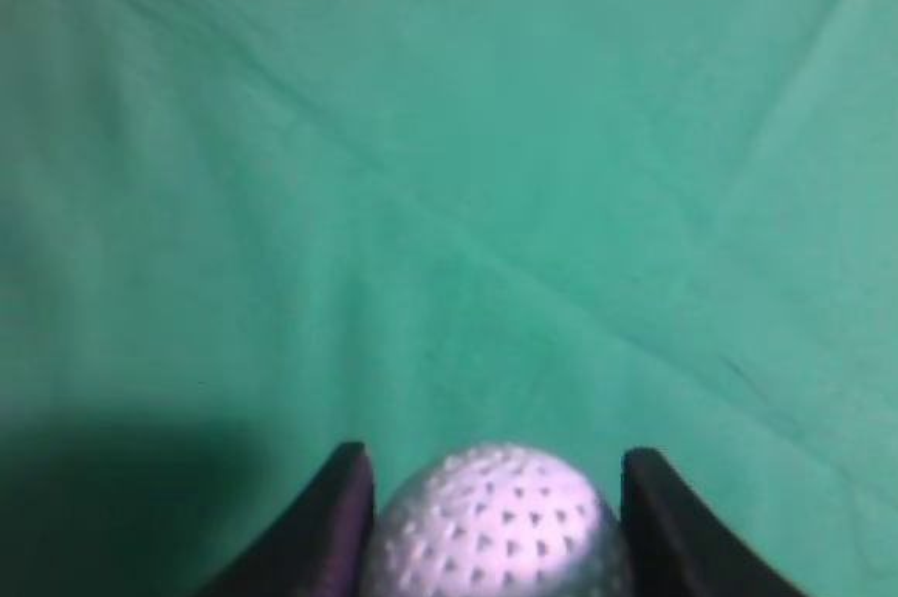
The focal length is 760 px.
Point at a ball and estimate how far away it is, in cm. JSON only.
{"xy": [497, 577], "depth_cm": 9.8}
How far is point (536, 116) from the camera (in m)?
0.254
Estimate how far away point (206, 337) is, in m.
0.261
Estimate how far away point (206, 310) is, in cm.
26.1
